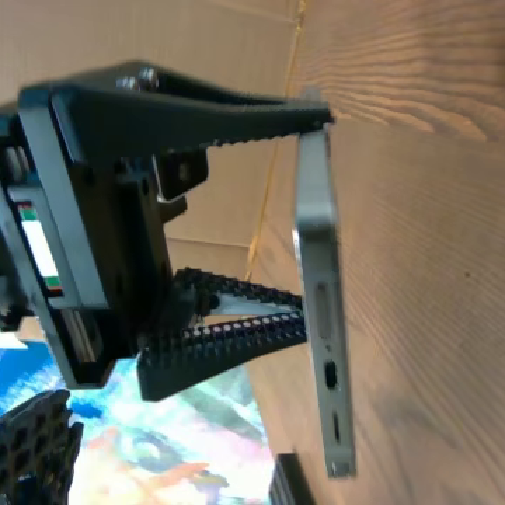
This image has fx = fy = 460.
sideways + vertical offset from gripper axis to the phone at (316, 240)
Right by 0.3in, then up by 1.3in.
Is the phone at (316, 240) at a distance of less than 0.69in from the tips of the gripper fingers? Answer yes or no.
No.
